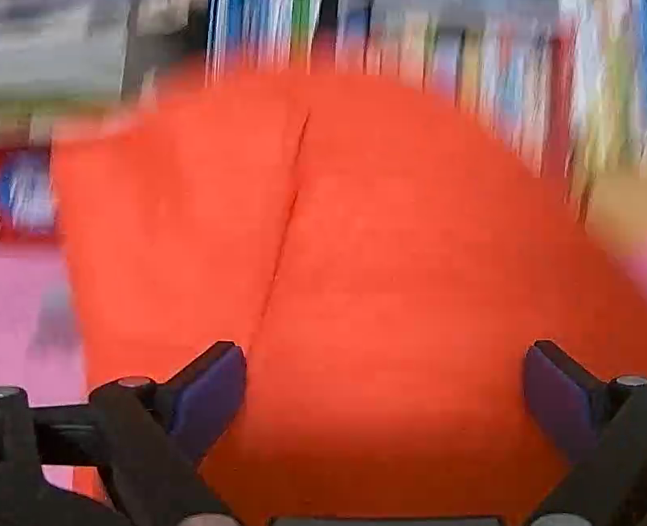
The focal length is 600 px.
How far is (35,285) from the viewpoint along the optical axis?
0.47 m

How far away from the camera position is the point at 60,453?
9.0 cm

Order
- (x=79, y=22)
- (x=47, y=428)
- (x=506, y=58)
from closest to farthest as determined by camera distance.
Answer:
(x=47, y=428) < (x=79, y=22) < (x=506, y=58)

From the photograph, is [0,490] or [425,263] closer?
[0,490]

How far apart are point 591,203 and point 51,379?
484mm

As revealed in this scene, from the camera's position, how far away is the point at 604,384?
101mm

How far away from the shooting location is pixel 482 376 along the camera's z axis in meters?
0.13

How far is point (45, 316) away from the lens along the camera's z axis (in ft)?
1.38

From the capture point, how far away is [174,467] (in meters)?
0.08

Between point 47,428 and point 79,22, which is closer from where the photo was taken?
point 47,428

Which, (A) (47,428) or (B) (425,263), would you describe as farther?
(B) (425,263)

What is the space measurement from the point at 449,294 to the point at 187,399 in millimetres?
72

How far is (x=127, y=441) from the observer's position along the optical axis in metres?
0.08

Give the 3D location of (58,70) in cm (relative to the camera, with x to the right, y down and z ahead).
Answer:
(-24.0, -16.4, 47.9)

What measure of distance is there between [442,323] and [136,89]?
0.41 m

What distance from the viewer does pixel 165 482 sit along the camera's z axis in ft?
0.24

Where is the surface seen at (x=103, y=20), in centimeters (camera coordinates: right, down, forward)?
(-19.7, -20.5, 46.8)

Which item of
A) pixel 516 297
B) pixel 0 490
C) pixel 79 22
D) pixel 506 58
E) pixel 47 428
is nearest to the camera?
pixel 0 490

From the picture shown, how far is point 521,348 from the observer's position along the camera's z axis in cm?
13.7

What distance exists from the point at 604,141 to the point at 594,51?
0.320 ft

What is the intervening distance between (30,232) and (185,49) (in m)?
0.25

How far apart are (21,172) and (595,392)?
0.60 m

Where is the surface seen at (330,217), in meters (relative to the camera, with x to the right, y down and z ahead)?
(0.002, -0.012, 0.163)
